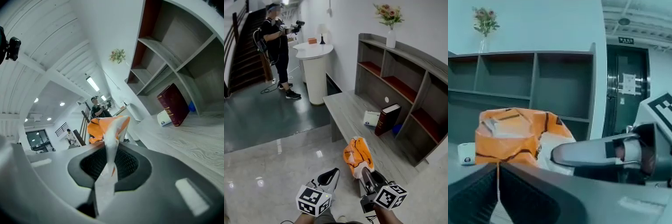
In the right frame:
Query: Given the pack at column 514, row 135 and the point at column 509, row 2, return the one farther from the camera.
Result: The point at column 509, row 2
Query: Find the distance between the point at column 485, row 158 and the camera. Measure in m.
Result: 0.143 m
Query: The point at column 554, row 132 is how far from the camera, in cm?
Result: 21.3 cm
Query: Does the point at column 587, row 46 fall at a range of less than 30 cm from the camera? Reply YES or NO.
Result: NO
